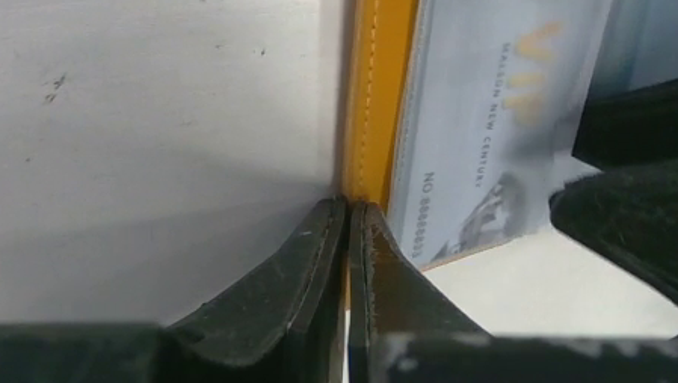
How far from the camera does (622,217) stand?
5.68 inches

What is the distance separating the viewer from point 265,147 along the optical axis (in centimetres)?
13.4

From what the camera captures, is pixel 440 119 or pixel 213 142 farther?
pixel 440 119

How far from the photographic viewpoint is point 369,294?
0.298ft

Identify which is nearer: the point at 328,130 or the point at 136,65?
the point at 136,65

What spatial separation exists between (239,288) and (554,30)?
3.92 inches

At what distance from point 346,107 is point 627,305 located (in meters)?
0.19

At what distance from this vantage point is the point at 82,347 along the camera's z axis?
3.5 cm

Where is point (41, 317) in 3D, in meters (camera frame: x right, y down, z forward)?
(-0.054, 0.023, 0.125)

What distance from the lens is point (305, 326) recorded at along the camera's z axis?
0.265 feet

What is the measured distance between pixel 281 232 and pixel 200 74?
4.4 centimetres

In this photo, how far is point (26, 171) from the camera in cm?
11.0

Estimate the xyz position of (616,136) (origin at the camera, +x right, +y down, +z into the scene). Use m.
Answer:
(0.074, -0.015, 0.170)

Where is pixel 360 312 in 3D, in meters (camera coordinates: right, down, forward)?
(0.003, 0.015, 0.085)

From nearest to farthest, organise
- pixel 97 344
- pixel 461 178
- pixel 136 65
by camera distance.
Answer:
pixel 97 344 → pixel 136 65 → pixel 461 178

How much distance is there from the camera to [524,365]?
3.3cm

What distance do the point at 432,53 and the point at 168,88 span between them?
0.06 meters

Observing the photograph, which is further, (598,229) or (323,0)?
(598,229)

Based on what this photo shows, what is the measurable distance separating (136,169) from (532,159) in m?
0.10

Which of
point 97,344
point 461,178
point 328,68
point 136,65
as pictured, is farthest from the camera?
point 461,178

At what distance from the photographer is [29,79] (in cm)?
10.3

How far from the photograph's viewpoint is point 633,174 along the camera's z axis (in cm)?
14.1
